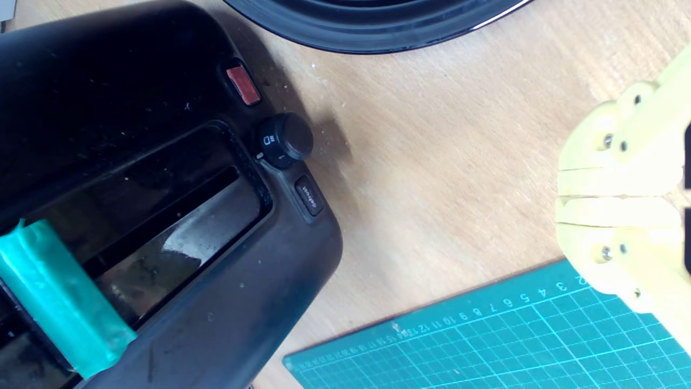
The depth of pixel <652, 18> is 190 mm.
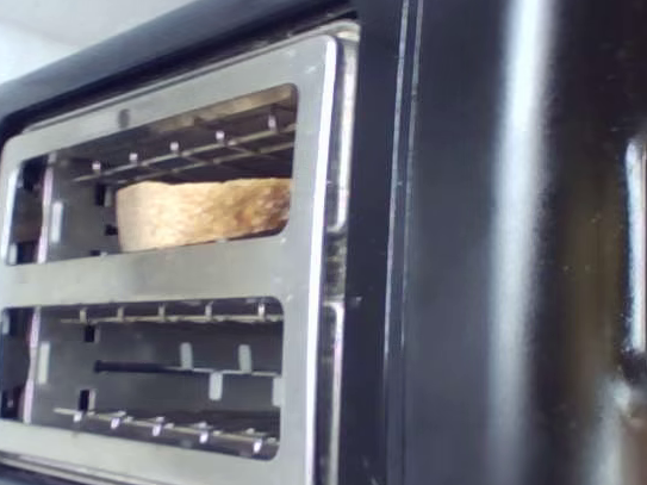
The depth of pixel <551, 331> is 245 mm.
